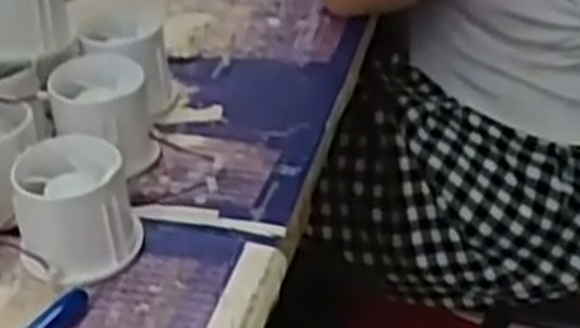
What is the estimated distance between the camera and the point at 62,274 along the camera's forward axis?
1.618 feet

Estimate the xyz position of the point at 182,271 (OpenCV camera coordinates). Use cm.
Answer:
(-5.1, 5.1, 49.7)

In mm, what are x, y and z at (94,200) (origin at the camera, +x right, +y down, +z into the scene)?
(-90, 17, 483)

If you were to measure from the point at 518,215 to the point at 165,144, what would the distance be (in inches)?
11.93

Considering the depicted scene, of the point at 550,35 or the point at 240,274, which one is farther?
the point at 550,35

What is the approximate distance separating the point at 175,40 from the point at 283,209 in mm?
218

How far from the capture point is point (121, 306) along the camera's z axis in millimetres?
481

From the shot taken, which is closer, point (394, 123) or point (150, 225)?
point (150, 225)

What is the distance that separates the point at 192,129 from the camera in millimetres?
602

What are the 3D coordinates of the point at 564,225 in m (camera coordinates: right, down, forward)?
(0.202, 0.046, 0.766)

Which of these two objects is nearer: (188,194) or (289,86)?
(188,194)

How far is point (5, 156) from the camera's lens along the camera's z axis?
1.677 ft

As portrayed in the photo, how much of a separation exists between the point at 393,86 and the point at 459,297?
172mm

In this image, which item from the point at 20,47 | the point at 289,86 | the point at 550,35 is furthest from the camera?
the point at 550,35

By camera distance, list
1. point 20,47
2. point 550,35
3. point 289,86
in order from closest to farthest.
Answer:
point 20,47
point 289,86
point 550,35

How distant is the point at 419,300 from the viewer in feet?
2.735

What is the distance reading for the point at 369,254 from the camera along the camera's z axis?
79.3 cm

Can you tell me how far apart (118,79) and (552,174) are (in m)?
0.342

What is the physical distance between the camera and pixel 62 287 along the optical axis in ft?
1.619

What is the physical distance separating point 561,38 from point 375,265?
0.715ft

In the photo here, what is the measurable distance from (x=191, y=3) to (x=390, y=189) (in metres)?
0.201

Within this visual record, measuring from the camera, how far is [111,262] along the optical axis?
1.628 feet

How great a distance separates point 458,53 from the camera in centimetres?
79.2
